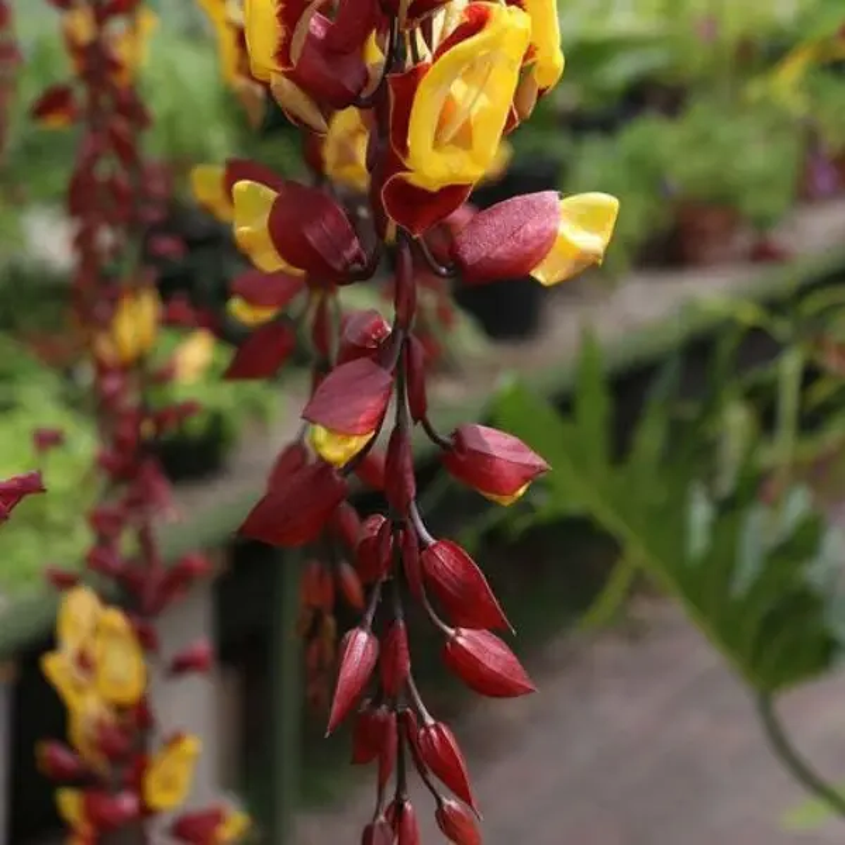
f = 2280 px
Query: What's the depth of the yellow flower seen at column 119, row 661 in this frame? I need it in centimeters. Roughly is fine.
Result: Approx. 97 cm
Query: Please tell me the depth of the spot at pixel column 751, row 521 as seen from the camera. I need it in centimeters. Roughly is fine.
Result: Approx. 141 cm
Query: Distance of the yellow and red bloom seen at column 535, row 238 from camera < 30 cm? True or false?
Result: False
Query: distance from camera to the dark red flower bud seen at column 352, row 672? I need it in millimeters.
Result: Approx. 637 mm
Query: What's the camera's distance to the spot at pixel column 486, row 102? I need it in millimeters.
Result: Approx. 627 mm
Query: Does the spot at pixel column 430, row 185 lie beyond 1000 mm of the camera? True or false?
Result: False
